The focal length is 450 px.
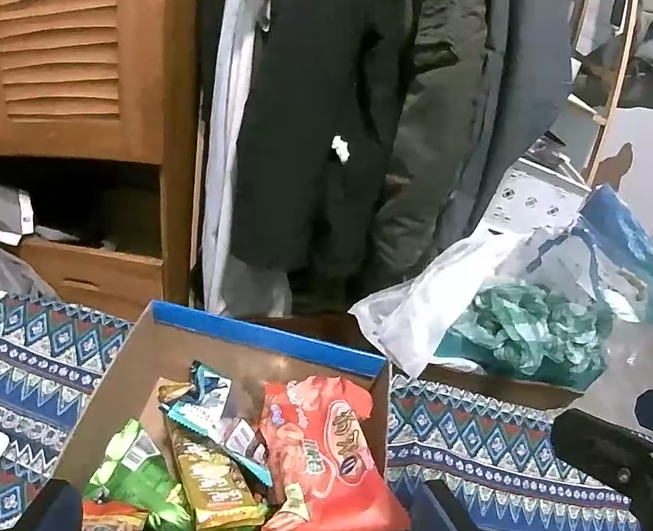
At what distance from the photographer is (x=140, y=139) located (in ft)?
2.204

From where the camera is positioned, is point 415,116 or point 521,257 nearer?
point 415,116

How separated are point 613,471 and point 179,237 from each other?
0.834m

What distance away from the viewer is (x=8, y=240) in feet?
2.559

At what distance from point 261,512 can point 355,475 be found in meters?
0.070

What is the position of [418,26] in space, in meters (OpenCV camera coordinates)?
(0.138, -0.331, 0.548)

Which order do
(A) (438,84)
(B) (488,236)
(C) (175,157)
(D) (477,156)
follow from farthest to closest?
1. (C) (175,157)
2. (B) (488,236)
3. (D) (477,156)
4. (A) (438,84)

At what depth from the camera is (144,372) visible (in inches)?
15.68

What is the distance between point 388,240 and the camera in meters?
0.646

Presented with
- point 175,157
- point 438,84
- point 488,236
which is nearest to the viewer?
point 438,84

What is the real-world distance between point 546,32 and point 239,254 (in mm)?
570

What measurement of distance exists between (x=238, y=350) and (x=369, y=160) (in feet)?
1.169

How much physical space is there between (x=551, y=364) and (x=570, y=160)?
19.60 inches

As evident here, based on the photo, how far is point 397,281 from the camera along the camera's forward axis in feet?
2.200

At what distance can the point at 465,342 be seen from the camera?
0.604 metres

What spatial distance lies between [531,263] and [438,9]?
1.474 feet

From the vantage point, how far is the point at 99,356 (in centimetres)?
44.7

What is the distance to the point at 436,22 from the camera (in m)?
0.512

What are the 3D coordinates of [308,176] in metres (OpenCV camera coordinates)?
(-0.022, -0.126, 0.628)

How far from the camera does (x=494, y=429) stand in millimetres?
480

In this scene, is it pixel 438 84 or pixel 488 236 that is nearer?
pixel 438 84

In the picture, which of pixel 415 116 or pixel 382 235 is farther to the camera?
pixel 382 235

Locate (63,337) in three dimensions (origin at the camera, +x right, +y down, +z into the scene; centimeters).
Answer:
(-30.5, 7.4, 45.4)
